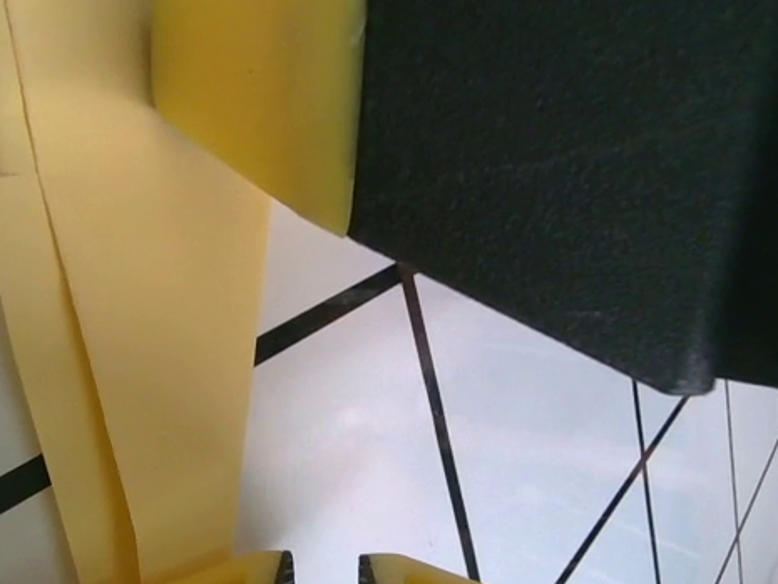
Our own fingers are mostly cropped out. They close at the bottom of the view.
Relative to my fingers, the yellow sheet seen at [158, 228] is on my left.
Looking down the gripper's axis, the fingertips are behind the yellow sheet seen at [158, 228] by 0.6 in.
